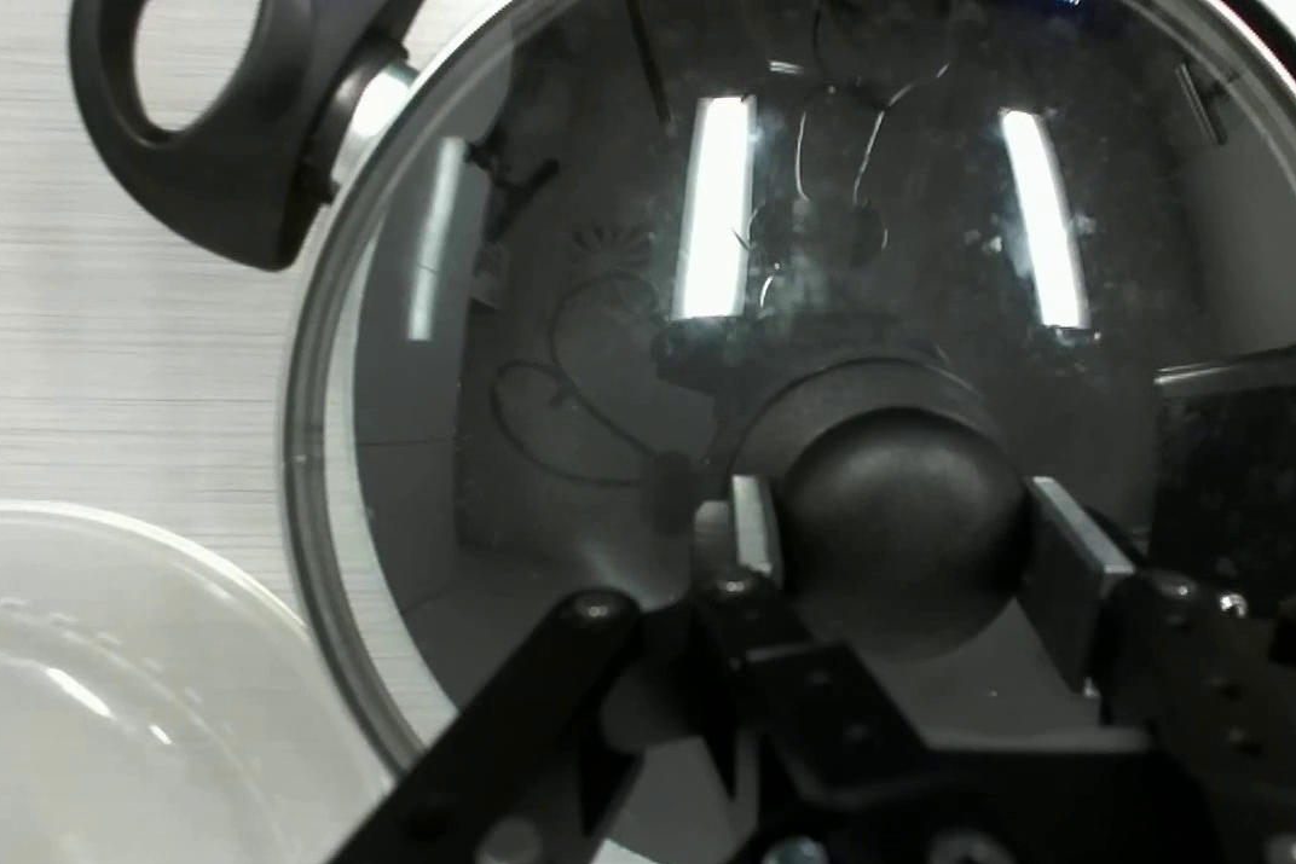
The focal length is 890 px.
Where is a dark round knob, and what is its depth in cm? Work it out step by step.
Pixel: (901, 491)
Opposite edges: (898, 411), (906, 657)
Size in pixels = √((906 − 898)² + (657 − 411)²) = 246 px
Real size ≈ 4.3 cm
Depth = focal length × real size / size in pixels = 890 × 4.3 / 246 = 15.6 cm
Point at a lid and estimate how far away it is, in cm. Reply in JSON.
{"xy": [734, 225], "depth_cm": 18.7}
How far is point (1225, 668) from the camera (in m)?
0.101
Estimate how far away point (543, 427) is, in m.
0.194
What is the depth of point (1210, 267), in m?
0.196
